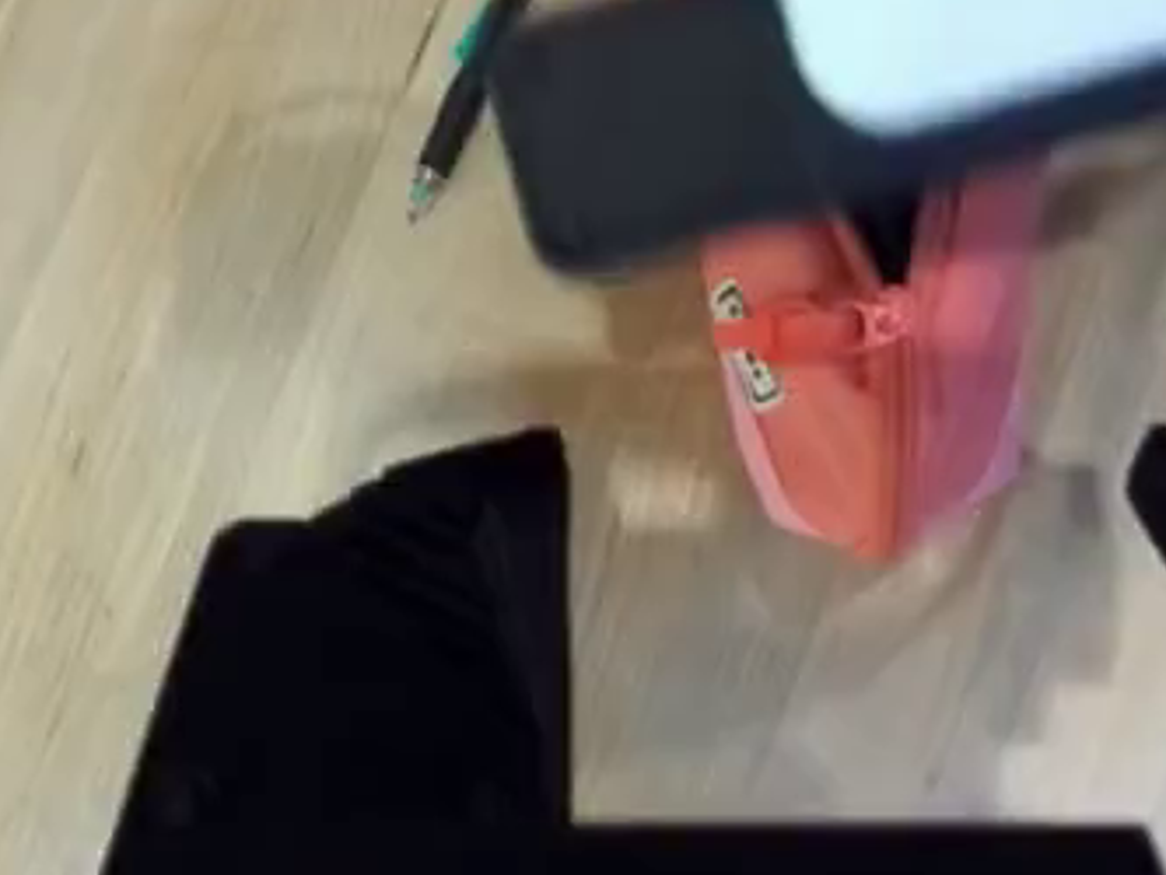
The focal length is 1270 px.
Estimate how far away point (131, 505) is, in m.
0.411
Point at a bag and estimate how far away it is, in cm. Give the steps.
Pixel: (873, 358)
Edge pixels: (734, 414), (1020, 345)
Span in pixels = sqrt((1020 - 734)^2 + (414 - 345)^2) = 294 px
Actual span ≈ 8.0 cm
Distance from the camera = focal length * actual span / span in pixels = 1270 * 8.0 / 294 = 34.6 cm
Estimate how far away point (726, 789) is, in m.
0.385
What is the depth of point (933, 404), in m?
0.317
